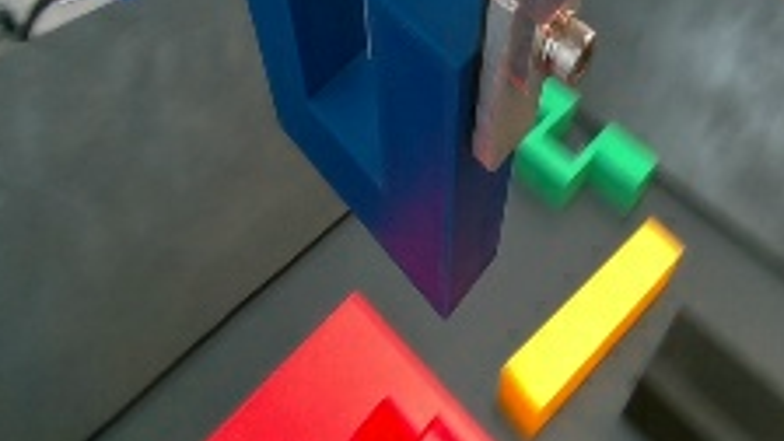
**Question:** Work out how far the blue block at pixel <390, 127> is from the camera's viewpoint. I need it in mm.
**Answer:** 158

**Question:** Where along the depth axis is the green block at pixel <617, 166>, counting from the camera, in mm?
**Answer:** 570

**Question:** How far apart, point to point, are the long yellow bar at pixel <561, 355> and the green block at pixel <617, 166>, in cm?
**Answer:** 20.7

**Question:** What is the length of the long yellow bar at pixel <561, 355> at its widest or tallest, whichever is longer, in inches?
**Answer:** 8.2

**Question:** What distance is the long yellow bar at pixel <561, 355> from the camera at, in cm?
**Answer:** 42.8

